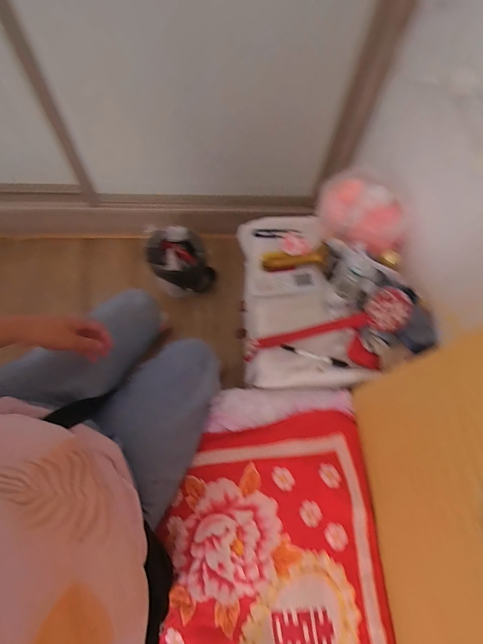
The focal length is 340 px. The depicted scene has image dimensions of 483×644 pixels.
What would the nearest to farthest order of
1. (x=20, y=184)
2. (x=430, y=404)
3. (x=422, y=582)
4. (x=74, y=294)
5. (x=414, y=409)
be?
(x=430, y=404) < (x=414, y=409) < (x=422, y=582) < (x=20, y=184) < (x=74, y=294)

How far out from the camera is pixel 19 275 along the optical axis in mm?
1342

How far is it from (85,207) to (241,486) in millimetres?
1091

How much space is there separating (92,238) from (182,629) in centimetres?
119.1

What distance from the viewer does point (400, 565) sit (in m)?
0.581

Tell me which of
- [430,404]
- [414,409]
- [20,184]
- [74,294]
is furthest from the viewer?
[74,294]

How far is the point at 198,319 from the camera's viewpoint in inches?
53.05

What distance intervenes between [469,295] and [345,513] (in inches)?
18.41

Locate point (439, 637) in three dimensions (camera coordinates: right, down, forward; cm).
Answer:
(30.3, 48.2, 51.8)

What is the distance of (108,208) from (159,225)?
0.185 m

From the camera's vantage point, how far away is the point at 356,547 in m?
0.550

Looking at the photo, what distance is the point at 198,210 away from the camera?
123.6 centimetres

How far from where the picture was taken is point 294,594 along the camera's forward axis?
535mm

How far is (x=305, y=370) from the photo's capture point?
2.263 feet

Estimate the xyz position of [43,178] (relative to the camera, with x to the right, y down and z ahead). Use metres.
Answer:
(-0.655, -0.475, 1.123)

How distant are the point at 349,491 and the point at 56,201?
1.260 metres

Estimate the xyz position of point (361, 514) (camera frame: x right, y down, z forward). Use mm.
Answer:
(200, 323, 567)

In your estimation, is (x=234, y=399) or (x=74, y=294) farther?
(x=74, y=294)

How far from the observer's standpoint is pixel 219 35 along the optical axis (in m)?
0.661

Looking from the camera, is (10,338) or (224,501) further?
(224,501)

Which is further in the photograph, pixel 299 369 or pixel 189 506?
pixel 299 369

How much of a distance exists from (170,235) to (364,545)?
0.988 meters

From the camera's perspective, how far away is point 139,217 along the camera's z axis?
4.090ft
